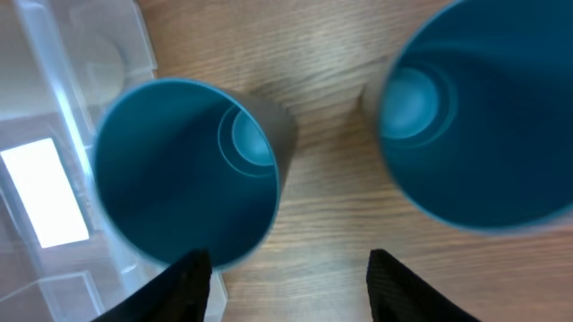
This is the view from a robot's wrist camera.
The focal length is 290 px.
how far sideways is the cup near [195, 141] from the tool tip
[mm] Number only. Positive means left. 69
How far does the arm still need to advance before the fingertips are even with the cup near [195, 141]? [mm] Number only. 138
